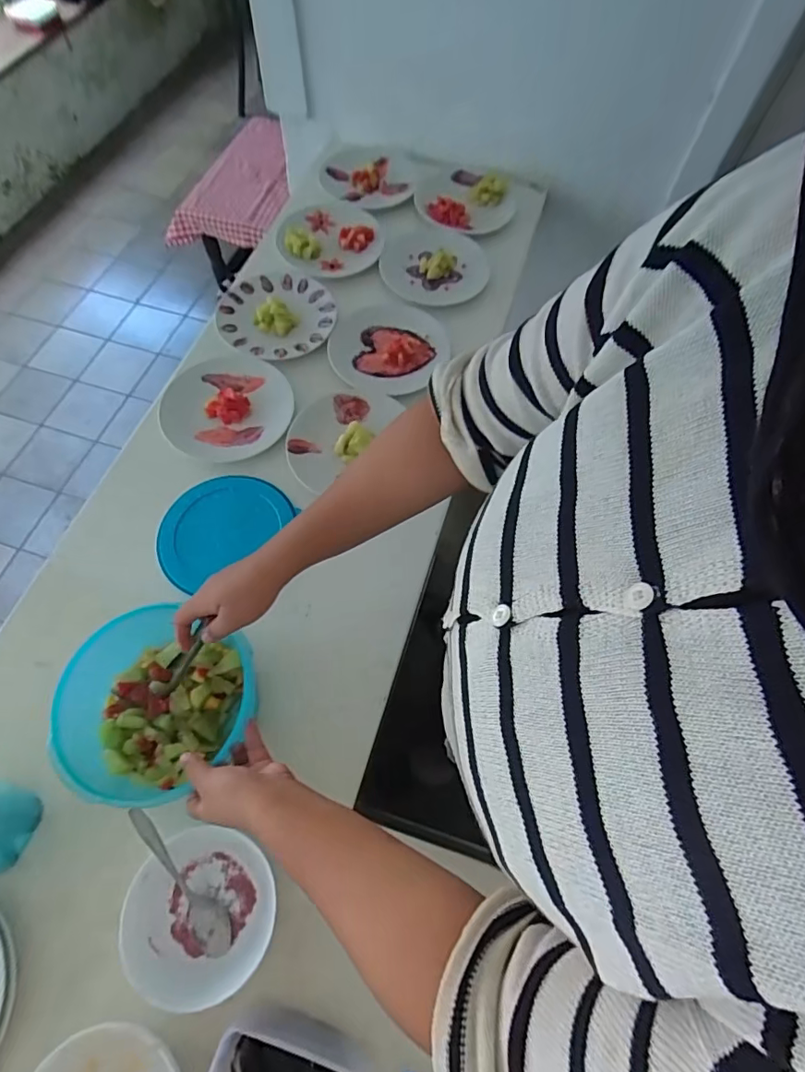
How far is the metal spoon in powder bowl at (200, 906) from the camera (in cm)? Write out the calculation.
Opposite edges: (138, 808), (220, 956)
Actual size ≈ 17.2 cm
Size in pixels = √((220 - 138)² + (956 - 808)²) = 169 px
Focal length ≈ 520 px
Depth = focal length × actual size / size in pixels = 520 × 17.2 / 169 = 52.9 cm
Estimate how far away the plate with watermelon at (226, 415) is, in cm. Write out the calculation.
Opposite edges: (158, 408), (294, 408)
Actual size ≈ 21.5 cm
Size in pixels = 294 - 158 = 136 px
Depth = focal length × actual size / size in pixels = 520 × 21.5 / 136 = 82.2 cm
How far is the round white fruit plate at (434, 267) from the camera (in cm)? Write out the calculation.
Opposite edges: (378, 267), (490, 267)
Actual size ≈ 21.3 cm
Size in pixels = 490 - 378 = 112 px
Depth = focal length × actual size / size in pixels = 520 × 21.3 / 112 = 98.9 cm
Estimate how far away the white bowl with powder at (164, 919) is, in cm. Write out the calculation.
Opposite edges: (197, 826), (197, 1012)
Actual size ≈ 19.0 cm
Size in pixels = 1012 - 826 = 186 px
Depth = focal length × actual size / size in pixels = 520 × 19.0 / 186 = 53.1 cm
